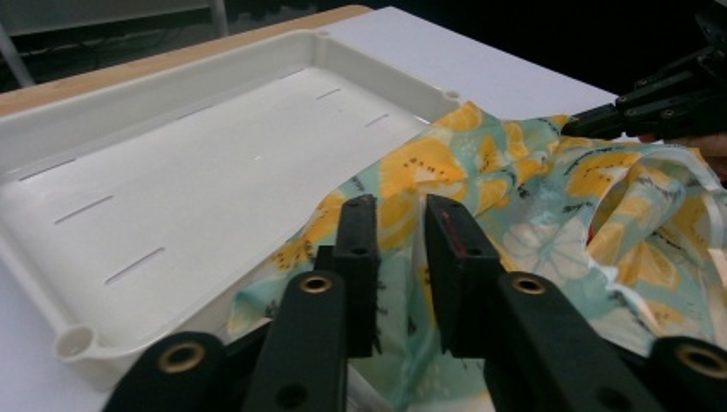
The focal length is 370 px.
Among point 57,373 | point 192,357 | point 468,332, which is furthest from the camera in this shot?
point 57,373

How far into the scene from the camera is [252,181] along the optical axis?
0.921 feet

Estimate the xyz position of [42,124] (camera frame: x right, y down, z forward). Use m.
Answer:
(-0.224, -0.057, 0.257)

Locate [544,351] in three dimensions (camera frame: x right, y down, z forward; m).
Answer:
(0.026, 0.021, 0.053)

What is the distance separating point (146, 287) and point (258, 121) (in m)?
0.18

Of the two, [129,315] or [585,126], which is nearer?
[129,315]

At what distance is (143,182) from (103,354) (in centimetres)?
14.9

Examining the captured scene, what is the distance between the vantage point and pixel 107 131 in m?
0.29

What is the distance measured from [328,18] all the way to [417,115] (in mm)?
272

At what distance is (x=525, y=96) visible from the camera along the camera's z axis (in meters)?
0.43

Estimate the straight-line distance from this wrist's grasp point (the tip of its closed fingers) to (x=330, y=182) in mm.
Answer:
182

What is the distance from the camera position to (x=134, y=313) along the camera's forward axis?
0.655 feet

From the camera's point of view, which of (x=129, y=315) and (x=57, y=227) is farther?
(x=57, y=227)

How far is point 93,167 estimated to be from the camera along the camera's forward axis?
0.889 feet

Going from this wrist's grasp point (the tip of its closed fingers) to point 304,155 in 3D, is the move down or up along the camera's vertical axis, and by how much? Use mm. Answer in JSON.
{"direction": "up", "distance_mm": 50}

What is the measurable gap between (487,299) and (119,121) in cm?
32.3

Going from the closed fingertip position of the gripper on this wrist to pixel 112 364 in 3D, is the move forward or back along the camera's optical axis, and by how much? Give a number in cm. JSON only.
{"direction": "forward", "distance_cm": 4.6}

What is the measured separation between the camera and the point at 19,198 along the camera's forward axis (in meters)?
0.24

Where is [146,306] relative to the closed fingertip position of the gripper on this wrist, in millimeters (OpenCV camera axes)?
(-129, 47, 89)

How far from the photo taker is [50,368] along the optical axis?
179 mm

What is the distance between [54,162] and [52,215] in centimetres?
5.4

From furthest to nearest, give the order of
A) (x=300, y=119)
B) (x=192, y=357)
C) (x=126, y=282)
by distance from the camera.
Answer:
1. (x=300, y=119)
2. (x=126, y=282)
3. (x=192, y=357)

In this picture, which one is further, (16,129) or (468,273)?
(16,129)

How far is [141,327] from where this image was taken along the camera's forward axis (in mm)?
195

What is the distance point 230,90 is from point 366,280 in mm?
339

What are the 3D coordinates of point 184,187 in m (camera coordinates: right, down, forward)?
(-0.129, -0.013, 0.268)

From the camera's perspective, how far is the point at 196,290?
0.21 metres
